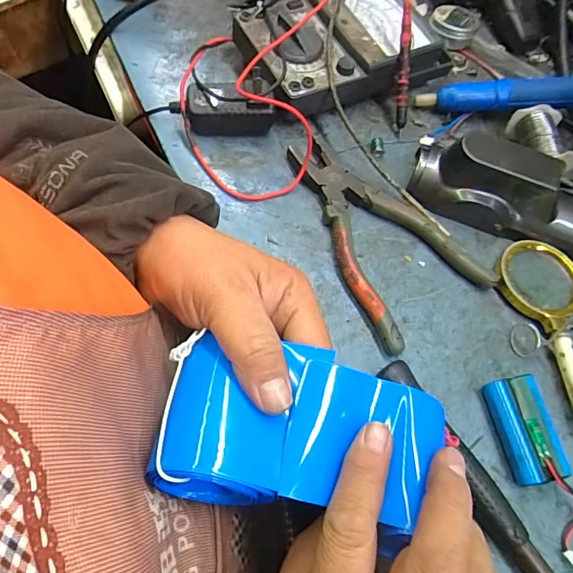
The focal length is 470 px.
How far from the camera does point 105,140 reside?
0.271 meters

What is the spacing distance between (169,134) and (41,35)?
409 mm

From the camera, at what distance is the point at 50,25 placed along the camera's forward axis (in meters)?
0.643

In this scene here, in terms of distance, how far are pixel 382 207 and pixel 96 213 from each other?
0.225m

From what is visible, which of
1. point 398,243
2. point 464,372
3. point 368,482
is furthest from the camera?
point 398,243

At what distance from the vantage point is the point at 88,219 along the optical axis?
247 millimetres

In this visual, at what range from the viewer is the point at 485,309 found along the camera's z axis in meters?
0.362

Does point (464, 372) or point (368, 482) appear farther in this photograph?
point (464, 372)

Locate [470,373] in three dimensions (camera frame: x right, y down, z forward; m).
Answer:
(0.133, 0.063, 0.337)

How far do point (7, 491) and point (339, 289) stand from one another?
0.839ft

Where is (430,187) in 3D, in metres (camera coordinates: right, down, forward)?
(0.120, -0.082, 0.386)

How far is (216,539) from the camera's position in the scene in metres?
0.244

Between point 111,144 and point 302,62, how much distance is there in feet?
0.686

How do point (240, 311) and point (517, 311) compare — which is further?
point (517, 311)

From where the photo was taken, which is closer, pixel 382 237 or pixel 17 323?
pixel 17 323

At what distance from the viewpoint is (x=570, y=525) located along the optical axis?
0.296m

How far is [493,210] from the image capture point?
0.377 m

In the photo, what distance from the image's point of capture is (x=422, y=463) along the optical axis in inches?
8.92

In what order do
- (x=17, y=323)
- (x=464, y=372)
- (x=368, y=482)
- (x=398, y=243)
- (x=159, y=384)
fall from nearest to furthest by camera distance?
(x=17, y=323)
(x=368, y=482)
(x=159, y=384)
(x=464, y=372)
(x=398, y=243)

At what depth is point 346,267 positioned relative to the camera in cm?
34.7

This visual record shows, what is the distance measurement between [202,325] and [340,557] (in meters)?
0.121

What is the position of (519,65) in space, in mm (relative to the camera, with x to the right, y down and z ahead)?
(249, -236, 496)
